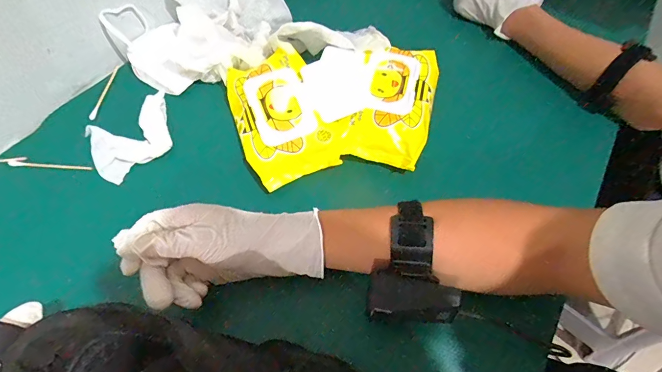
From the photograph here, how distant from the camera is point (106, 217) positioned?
412 mm

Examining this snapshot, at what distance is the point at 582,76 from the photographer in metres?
0.539

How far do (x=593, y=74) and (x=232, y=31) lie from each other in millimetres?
508

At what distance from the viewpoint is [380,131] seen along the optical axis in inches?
15.81

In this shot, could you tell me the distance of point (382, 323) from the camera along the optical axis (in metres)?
0.339

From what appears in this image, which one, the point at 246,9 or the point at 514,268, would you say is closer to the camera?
the point at 514,268

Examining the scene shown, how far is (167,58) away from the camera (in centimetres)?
47.6

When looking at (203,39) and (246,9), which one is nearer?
(203,39)

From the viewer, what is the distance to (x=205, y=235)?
0.297 metres

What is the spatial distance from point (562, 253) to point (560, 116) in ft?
1.056

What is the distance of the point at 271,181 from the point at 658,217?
1.051ft

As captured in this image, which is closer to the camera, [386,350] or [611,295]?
[611,295]

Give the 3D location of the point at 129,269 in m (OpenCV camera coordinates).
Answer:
(-0.164, 0.068, 0.298)

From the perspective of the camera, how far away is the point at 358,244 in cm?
32.1

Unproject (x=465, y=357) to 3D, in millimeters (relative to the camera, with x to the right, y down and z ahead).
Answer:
(121, 153, 327)

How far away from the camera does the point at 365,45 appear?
1.512 feet

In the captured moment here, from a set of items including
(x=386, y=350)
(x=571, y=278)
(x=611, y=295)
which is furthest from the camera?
(x=386, y=350)

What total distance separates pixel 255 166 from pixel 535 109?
0.440 m

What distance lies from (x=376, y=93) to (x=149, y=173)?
278 mm

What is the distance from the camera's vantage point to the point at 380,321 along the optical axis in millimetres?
339

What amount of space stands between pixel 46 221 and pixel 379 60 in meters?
0.425

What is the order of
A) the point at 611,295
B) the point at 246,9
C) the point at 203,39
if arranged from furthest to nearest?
the point at 246,9
the point at 203,39
the point at 611,295

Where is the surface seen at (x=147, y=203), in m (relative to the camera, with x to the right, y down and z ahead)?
(-0.210, 0.020, 0.419)
